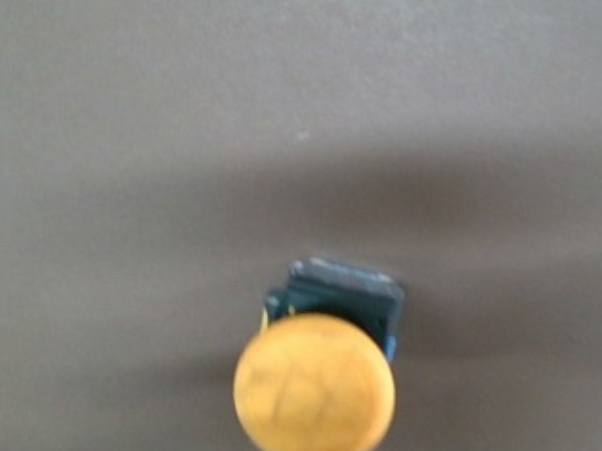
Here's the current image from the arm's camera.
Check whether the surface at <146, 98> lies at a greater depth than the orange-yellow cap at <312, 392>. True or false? True
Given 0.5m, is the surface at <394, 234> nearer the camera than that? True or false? True
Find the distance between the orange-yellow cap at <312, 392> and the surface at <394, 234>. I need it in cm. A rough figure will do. 8
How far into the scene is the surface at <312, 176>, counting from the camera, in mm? 247
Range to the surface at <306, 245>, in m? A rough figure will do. 0.25
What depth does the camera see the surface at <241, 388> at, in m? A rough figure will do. 0.18
